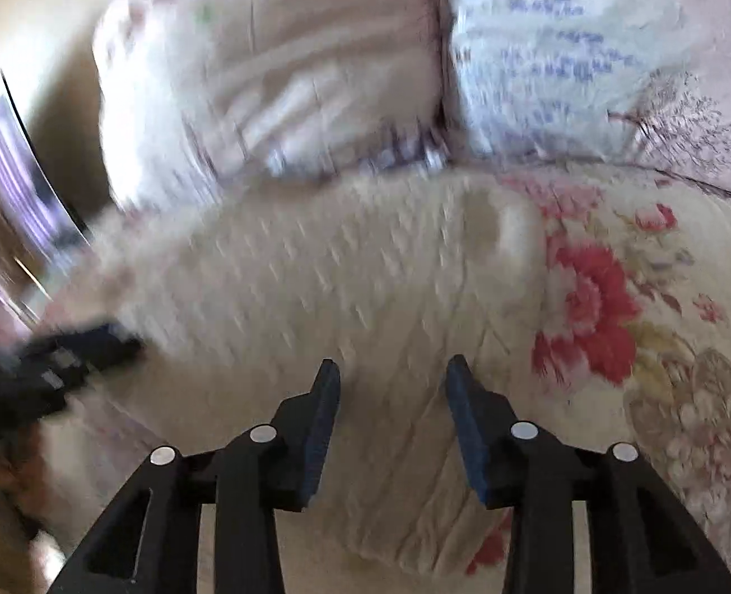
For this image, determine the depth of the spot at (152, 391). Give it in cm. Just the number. 17.0
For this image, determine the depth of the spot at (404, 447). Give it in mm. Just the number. 130
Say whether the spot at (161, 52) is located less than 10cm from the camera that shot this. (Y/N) N
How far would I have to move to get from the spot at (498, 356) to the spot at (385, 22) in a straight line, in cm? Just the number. 27.3
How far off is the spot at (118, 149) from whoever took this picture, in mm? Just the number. 356
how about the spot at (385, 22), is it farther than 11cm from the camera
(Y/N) Y
